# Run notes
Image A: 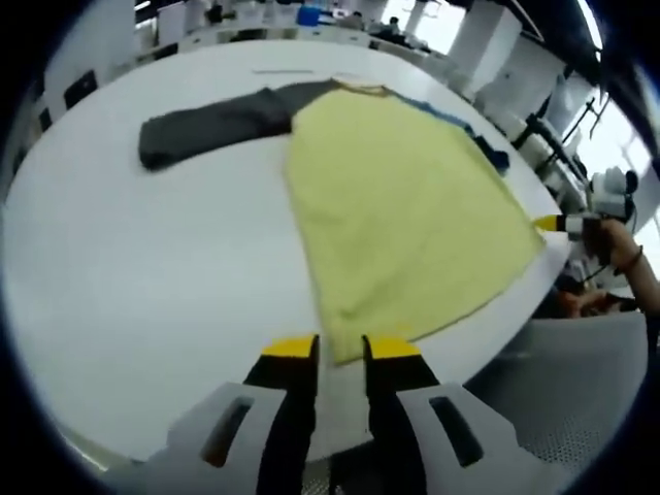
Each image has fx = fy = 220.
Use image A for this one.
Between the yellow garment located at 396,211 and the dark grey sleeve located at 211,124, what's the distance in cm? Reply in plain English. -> Measured in 3D, the distance from the yellow garment located at 396,211 to the dark grey sleeve located at 211,124 is 24.6 cm.
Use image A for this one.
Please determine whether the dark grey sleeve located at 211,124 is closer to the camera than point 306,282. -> no
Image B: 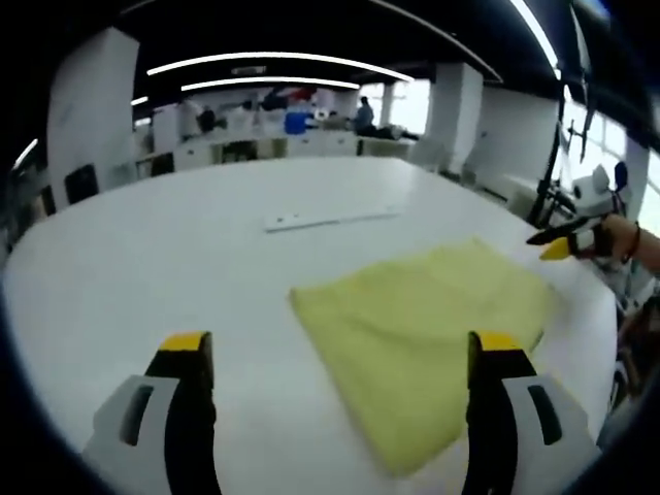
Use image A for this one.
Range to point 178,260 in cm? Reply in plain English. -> The z-distance from the camera to point 178,260 is 13.1 cm.
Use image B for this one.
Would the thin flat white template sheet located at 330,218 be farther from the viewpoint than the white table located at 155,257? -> yes
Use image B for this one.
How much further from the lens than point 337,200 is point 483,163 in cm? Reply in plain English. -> How much farther point 483,163 is than point 337,200 from the camera: 326.4 cm.
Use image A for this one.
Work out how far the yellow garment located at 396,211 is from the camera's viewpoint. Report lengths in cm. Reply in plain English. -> The estimated depth of the yellow garment located at 396,211 from the camera is 19.6 cm.
